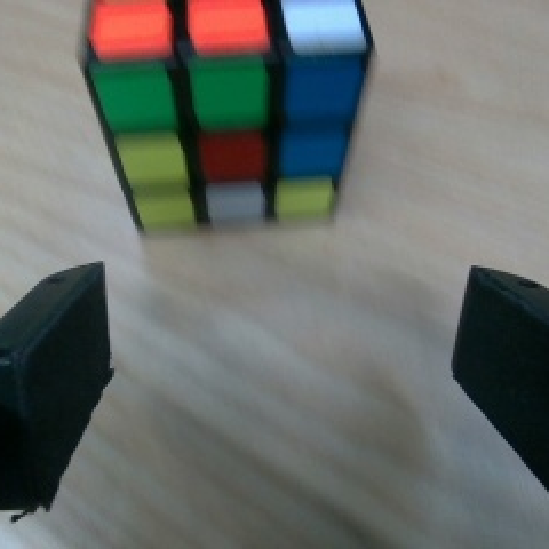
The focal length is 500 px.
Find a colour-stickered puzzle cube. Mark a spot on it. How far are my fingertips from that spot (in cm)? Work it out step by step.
Where the fingertips would meet: at (272, 303), depth ≈ 11.2 cm
Colour-stickered puzzle cube: at (225, 78), depth ≈ 9.8 cm
Forward = object depth - fingertip depth = 9.8 - 11.2 = -1.4 cm
Right of the fingertips ≈ -1.0 cm
Down from the fingertips ≈ -4.5 cm
Total distance = √(forward² + right² + down²) = √((-1.4)² + (-1.0)² + (-4.5)²) = 4.8 cm
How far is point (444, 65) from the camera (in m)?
0.170
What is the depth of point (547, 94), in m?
0.162
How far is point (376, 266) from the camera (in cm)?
13.3
